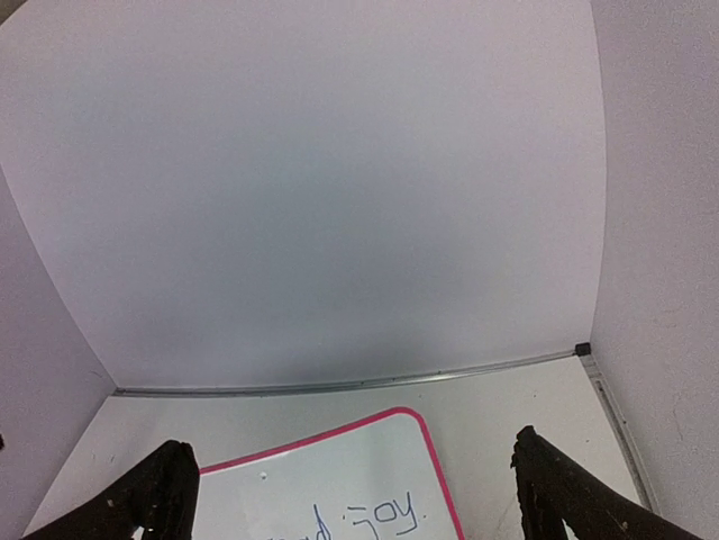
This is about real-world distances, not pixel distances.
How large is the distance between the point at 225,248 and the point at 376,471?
1.520 ft

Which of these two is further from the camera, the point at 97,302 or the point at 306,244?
the point at 97,302

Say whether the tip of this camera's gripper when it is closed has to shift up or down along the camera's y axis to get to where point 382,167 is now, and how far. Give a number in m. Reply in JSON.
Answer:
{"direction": "up", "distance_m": 0.201}

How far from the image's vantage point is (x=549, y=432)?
51.4cm

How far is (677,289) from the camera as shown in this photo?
1.141 feet

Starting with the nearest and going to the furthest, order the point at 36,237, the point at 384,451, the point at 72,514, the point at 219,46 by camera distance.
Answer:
1. the point at 72,514
2. the point at 384,451
3. the point at 219,46
4. the point at 36,237

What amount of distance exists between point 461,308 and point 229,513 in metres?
0.489

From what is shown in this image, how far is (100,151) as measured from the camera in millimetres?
576

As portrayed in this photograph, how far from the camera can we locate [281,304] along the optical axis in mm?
687

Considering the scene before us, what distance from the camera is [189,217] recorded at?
623mm

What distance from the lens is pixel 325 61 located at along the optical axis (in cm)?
47.5

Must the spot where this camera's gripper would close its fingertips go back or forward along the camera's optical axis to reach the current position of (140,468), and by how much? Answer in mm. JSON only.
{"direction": "back", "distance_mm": 20}

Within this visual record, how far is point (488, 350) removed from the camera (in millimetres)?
685

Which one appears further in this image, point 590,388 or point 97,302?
point 97,302

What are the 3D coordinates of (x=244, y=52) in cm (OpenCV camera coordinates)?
(-15.2, -31.2, 47.7)

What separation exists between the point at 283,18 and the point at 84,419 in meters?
0.987

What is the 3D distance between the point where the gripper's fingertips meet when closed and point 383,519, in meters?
0.281

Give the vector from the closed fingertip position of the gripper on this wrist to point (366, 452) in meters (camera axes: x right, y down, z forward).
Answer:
(0.011, 0.107, 0.219)

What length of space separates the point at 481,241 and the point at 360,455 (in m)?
0.389

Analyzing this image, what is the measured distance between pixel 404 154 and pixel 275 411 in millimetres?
521

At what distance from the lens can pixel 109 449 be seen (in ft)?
2.227

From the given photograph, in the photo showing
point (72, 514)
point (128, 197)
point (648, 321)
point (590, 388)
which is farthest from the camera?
point (128, 197)

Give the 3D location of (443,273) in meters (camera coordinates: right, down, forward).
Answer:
(0.149, 0.004, 0.616)

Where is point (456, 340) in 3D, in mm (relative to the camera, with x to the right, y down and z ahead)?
(192, 125, 681)

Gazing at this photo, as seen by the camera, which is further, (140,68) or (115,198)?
(115,198)

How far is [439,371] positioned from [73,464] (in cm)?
83.8

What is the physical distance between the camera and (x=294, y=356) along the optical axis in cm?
74.6
